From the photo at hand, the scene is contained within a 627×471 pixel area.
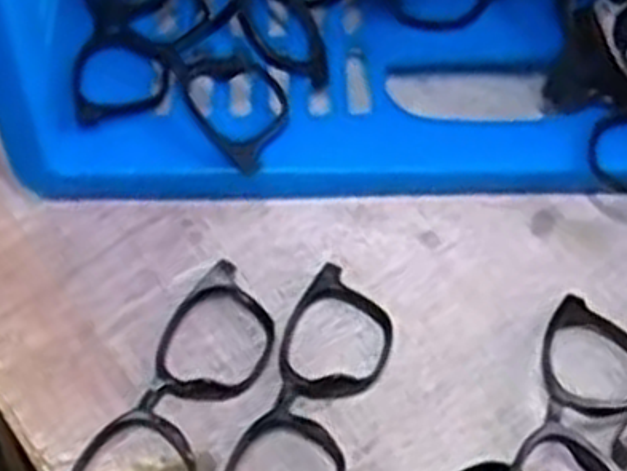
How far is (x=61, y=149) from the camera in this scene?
0.573m

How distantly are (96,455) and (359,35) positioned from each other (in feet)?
0.876

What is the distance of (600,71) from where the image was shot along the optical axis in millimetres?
597

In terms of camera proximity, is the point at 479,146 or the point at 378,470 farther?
the point at 479,146

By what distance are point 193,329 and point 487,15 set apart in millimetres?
234

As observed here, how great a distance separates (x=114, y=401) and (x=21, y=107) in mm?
143

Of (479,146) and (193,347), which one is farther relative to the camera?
(479,146)

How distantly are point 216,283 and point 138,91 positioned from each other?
11.3cm

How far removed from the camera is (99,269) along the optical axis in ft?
1.821

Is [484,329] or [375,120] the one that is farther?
[375,120]

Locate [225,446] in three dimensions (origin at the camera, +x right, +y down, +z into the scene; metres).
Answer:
(-0.037, 0.088, 0.501)

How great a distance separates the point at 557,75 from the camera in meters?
0.609

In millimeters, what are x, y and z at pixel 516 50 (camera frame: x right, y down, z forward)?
(105, -96, 623)

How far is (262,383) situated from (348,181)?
118 mm

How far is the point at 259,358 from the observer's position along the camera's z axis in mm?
527

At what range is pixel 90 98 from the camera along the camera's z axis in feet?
1.923

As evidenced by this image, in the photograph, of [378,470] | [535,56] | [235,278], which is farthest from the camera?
[535,56]

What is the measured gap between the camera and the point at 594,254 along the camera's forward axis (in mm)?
567

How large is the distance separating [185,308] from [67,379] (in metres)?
0.060

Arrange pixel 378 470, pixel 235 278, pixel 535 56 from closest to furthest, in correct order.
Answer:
pixel 378 470 → pixel 235 278 → pixel 535 56

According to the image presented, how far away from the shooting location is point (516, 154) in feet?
1.934

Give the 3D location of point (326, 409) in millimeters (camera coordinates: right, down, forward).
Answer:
(5, 74, 512)

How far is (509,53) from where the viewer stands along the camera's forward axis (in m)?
0.623
